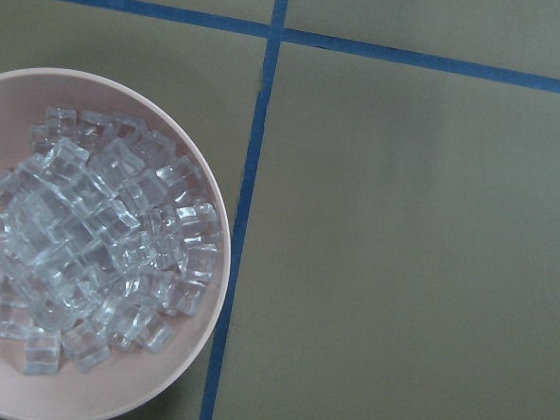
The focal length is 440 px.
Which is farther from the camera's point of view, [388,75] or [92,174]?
[388,75]

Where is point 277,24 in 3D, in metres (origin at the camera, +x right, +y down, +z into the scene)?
(-0.002, -0.140, 0.329)

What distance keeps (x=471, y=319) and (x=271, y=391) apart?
167 mm

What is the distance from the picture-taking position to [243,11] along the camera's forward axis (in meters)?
0.328

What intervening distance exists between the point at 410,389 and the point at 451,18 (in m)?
0.288

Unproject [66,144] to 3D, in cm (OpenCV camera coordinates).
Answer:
(-13.9, -4.3, 28.2)

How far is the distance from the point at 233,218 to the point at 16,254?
5.80 inches

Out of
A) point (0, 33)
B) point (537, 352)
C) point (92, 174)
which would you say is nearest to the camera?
point (92, 174)

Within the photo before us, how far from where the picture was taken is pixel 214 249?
0.283m

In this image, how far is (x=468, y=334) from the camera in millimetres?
347

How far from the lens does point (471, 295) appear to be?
34.5 cm

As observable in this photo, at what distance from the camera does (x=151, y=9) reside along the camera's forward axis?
0.326 meters

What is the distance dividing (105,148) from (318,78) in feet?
0.534

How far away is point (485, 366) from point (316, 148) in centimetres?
21.8

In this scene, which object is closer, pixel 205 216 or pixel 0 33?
pixel 205 216

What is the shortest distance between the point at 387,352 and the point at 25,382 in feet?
0.838

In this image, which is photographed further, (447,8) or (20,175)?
(447,8)

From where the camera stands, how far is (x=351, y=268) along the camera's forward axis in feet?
1.120

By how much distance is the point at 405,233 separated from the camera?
1.118 feet

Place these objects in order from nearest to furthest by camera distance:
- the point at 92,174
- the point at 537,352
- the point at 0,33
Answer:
1. the point at 92,174
2. the point at 0,33
3. the point at 537,352

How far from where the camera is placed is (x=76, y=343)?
290 mm

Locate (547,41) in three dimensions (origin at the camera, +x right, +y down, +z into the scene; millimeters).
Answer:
(204, -129, 334)

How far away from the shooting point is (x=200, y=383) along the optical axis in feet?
1.131
